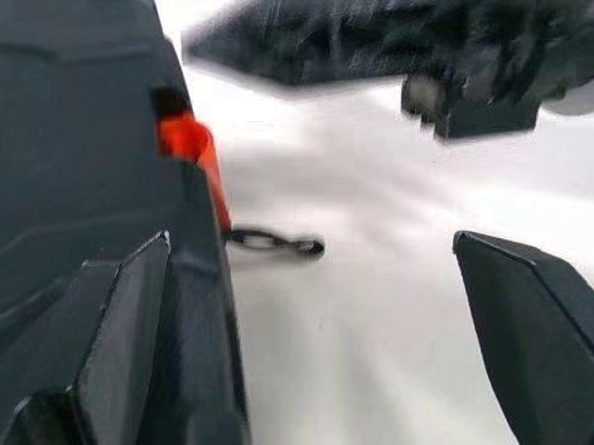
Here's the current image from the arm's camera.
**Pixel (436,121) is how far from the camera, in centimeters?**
14.7 centimeters.

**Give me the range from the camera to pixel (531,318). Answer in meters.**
0.077 meters.

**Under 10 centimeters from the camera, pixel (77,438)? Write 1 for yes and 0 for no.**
1

